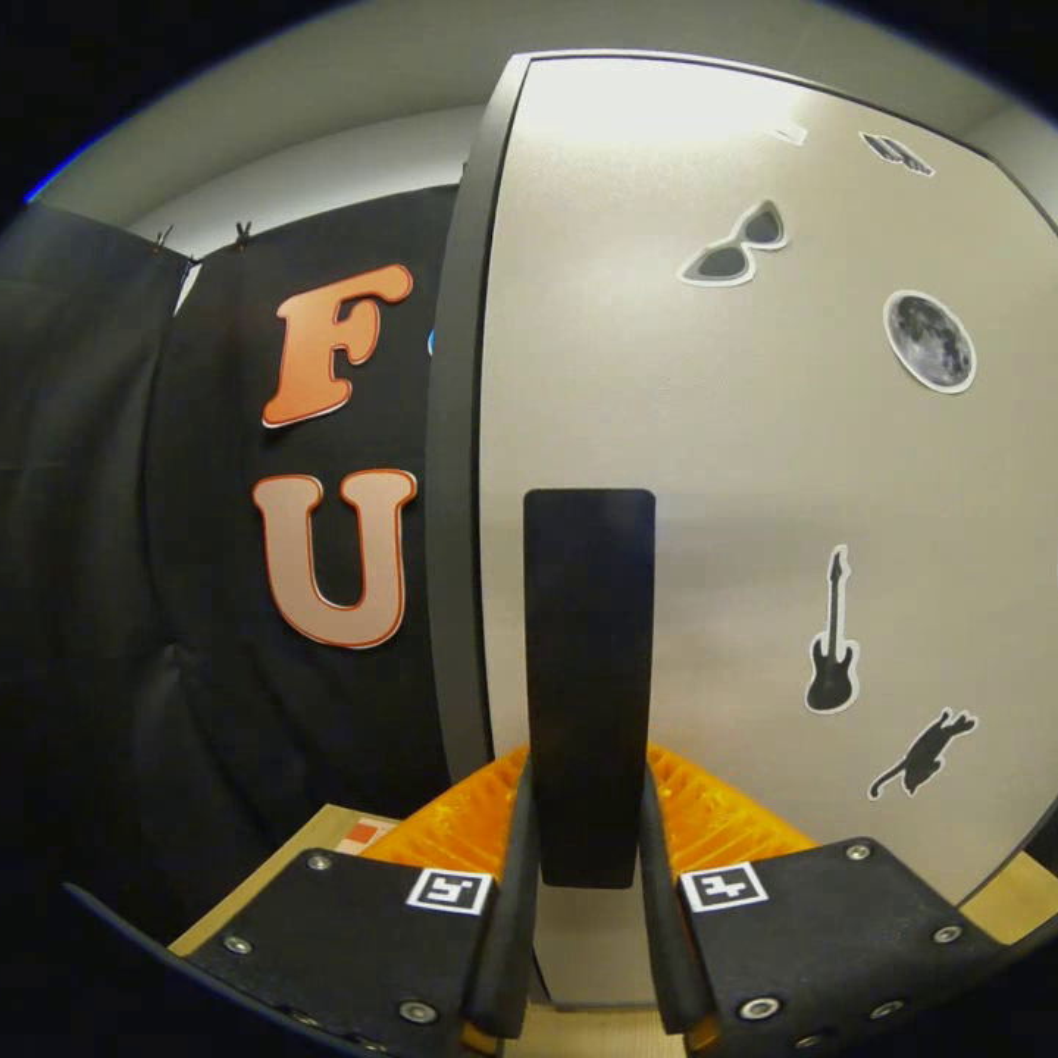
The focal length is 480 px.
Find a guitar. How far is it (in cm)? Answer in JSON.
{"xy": [835, 666], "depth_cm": 14.1}
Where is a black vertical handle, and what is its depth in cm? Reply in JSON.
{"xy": [587, 523], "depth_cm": 10.2}
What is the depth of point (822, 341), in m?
0.13
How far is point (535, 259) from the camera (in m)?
0.14
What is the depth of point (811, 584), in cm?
14.0
